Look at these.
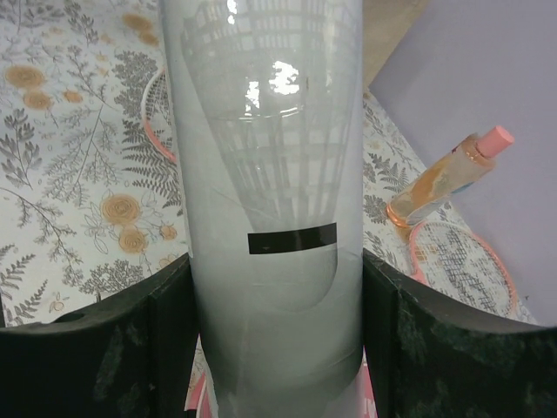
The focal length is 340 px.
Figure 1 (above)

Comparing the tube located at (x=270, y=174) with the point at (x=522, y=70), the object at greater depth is the point at (x=522, y=70).
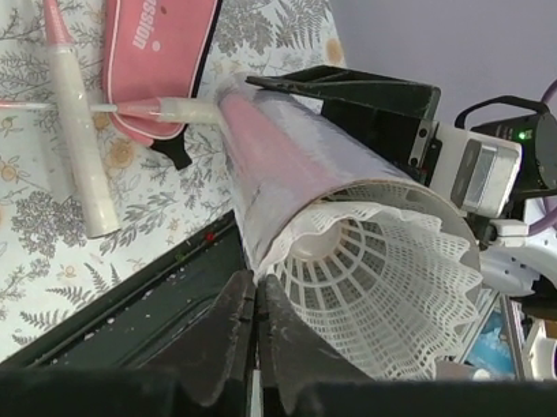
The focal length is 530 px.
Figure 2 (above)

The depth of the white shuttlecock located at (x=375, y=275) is 8.1 inches.
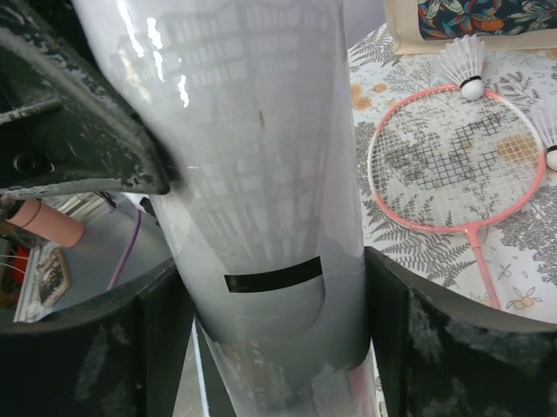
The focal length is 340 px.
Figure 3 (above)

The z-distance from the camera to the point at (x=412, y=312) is 3.5 inches.
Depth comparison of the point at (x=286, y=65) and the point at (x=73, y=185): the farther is the point at (x=73, y=185).
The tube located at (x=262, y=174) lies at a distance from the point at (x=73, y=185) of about 2.2 inches.
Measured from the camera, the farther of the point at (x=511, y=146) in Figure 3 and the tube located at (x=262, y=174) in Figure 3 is the point at (x=511, y=146) in Figure 3.
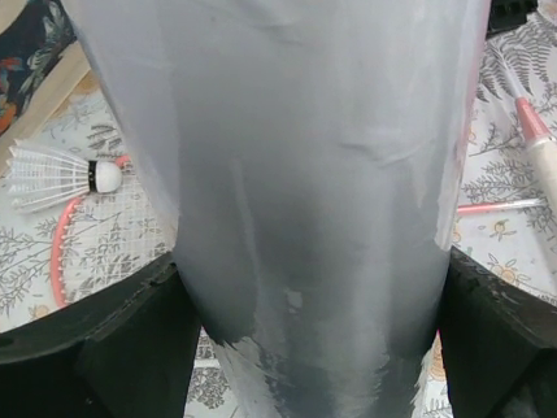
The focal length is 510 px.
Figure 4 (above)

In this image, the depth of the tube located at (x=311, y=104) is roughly 2.5 inches.
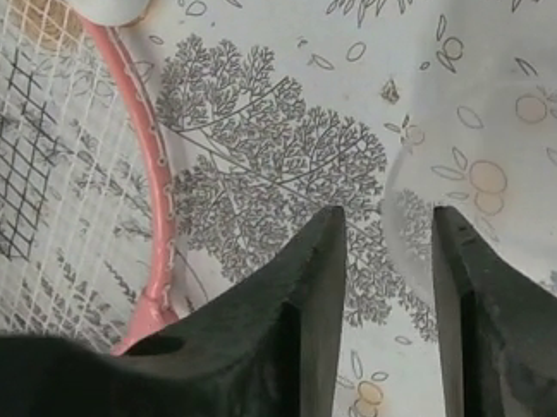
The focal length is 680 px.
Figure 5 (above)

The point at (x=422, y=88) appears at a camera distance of 7.3 inches.
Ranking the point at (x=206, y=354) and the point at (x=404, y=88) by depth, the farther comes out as the point at (x=404, y=88).
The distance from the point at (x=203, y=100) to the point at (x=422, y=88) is 3.2 inches.
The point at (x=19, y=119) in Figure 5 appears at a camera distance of 11.6 inches.
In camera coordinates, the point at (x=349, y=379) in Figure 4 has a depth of 4.4 inches.
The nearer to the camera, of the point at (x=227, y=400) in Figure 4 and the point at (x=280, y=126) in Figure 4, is the point at (x=280, y=126) in Figure 4.
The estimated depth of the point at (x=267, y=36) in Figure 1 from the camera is 3.2 inches.
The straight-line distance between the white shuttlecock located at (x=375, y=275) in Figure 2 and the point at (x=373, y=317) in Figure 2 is 0.6 inches.
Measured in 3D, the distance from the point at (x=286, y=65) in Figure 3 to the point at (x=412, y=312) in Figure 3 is 2.7 inches.
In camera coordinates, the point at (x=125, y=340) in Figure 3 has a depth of 3.2 inches.
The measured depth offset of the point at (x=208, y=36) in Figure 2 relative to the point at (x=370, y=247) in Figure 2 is 15.5 inches.
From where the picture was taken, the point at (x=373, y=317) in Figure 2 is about 7.8 inches away.
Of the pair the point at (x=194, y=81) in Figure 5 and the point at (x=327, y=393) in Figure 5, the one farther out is the point at (x=194, y=81) in Figure 5.
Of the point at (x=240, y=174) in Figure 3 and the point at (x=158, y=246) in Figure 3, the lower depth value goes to the point at (x=240, y=174) in Figure 3.
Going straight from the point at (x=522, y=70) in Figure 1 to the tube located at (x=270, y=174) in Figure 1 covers 25.3 inches.
